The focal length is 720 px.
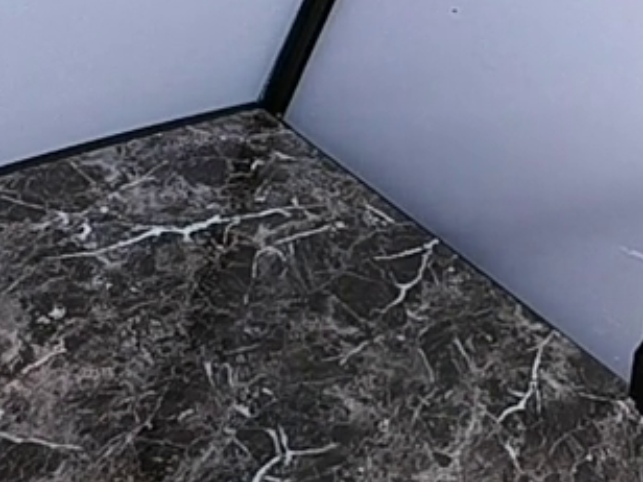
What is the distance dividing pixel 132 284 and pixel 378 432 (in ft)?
0.782

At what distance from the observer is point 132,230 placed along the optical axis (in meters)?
0.643

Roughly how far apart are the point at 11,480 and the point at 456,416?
0.375 meters

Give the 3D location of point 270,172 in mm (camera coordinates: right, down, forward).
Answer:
(-58, -78, 813)

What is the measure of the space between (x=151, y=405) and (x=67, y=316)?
10.1cm

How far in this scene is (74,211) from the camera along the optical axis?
63.5 cm

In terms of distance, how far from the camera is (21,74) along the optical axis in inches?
24.39

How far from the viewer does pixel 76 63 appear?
66.8cm

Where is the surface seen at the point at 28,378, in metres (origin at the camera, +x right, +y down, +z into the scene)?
(-0.210, 0.094, 0.476)

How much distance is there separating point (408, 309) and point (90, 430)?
353mm

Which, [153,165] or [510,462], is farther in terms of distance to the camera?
[153,165]

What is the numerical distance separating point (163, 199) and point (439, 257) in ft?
1.045

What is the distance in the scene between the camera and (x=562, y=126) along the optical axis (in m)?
0.788

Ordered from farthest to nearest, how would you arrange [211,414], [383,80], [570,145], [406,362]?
[383,80]
[570,145]
[406,362]
[211,414]

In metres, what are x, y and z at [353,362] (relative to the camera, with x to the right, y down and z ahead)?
(0.028, 0.105, 0.618)

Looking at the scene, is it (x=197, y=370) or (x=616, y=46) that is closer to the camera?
(x=197, y=370)

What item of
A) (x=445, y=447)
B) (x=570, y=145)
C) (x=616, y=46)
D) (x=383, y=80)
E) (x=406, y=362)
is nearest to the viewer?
(x=445, y=447)

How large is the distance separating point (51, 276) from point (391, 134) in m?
0.506

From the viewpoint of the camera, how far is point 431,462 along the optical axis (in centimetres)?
55.6

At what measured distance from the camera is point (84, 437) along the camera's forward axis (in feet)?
1.504

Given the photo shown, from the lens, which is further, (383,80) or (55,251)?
(383,80)

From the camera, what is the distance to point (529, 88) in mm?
799

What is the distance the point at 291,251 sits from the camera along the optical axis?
714mm
